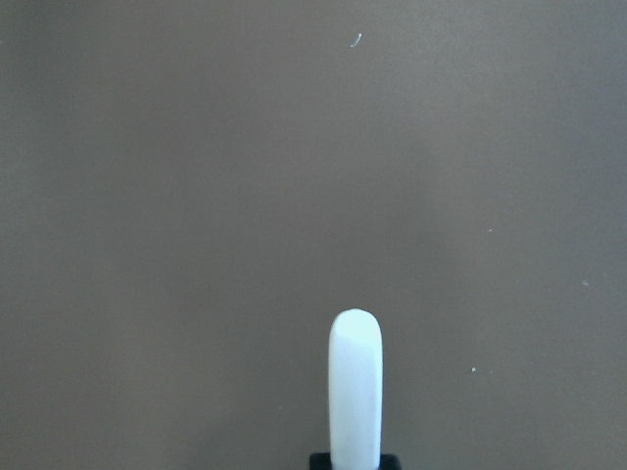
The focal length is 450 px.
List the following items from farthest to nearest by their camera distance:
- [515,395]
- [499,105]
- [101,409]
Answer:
[101,409]
[499,105]
[515,395]

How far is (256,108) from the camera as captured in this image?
0.984 feet

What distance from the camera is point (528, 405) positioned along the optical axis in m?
0.246

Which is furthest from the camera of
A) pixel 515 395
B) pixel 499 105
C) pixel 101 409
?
pixel 101 409

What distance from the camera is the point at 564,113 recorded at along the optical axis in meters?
0.263

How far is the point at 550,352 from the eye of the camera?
24.8 centimetres

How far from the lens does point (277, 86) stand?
0.981ft

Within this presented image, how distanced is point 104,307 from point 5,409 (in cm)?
9.9

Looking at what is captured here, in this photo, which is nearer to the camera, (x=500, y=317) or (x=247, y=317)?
(x=500, y=317)

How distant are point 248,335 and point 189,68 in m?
0.187

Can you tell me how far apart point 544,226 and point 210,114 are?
220 mm

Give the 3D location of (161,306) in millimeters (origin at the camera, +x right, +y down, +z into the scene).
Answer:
(-99, 48, 294)

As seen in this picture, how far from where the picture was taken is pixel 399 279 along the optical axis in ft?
0.879

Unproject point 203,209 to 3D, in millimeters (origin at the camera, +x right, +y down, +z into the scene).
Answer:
(-73, -16, 297)

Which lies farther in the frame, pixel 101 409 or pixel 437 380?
pixel 101 409

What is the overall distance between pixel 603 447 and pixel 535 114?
187mm

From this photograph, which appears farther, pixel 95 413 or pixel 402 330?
pixel 95 413

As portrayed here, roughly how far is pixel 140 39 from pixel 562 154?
291mm

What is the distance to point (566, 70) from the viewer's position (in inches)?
10.45

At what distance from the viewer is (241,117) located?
0.987 ft

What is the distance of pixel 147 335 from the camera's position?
0.960 feet

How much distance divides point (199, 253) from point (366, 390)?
18.0cm

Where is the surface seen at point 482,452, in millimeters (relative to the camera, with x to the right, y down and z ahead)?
(92, 120, 247)
